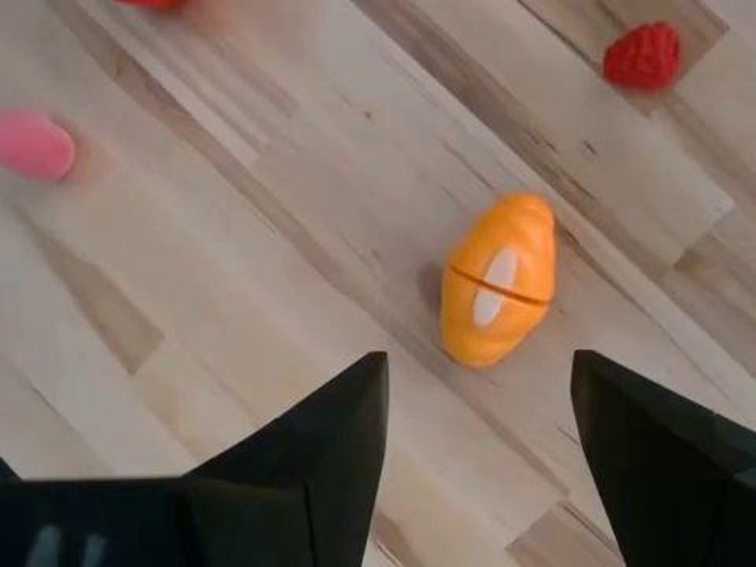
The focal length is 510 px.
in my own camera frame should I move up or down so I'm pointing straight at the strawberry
Up
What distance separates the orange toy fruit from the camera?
18.8 cm
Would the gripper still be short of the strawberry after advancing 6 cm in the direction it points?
Yes
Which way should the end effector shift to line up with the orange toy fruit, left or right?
Right
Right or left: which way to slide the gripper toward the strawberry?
Right
